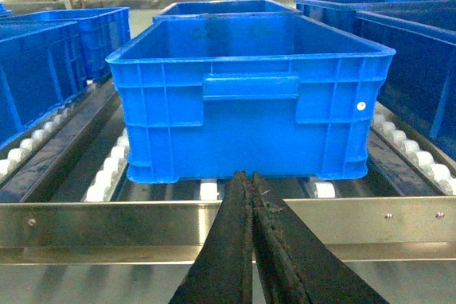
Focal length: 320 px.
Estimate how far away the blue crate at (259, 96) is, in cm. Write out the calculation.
Real size ≈ 29.1 cm
Opposite edges: (123, 100), (376, 94)
Size in the image = √((376 - 123)² + (100 - 94)²) = 253 px
Depth = focal length · real size / size in the image = 320 · 29.1 / 253 = 36.8 cm
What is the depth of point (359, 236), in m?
0.370
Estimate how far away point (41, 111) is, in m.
0.635
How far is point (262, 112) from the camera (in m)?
0.366
